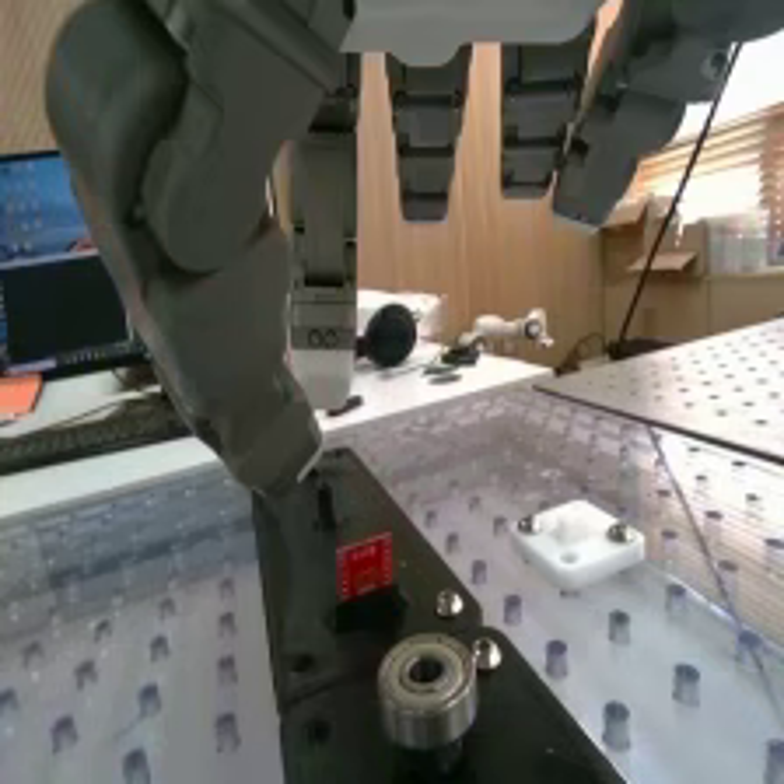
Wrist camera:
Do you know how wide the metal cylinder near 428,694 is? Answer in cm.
Best guess: 2.2 cm.

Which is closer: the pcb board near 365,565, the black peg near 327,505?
The nearer one is the pcb board.

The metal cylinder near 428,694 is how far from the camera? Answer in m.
0.108 m or so.

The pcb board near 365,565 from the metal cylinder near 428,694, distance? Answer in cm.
5.8 cm or so.

